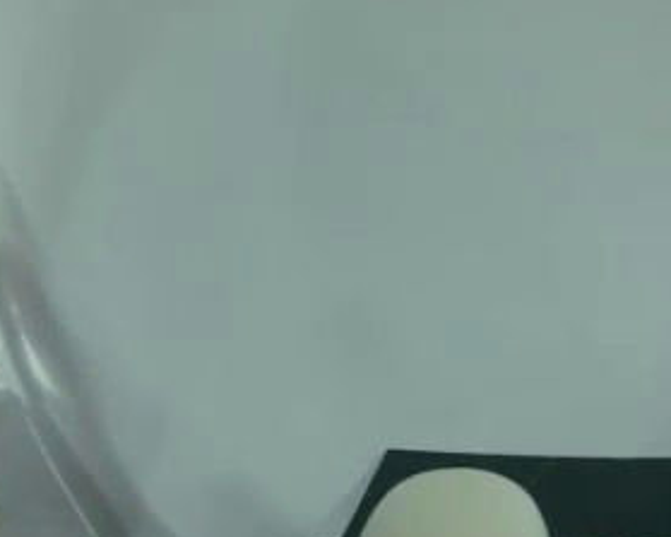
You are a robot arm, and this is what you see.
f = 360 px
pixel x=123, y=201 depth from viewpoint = 416 millimeters
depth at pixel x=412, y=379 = 301 millimeters
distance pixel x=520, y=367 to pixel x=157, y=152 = 403 millimeters
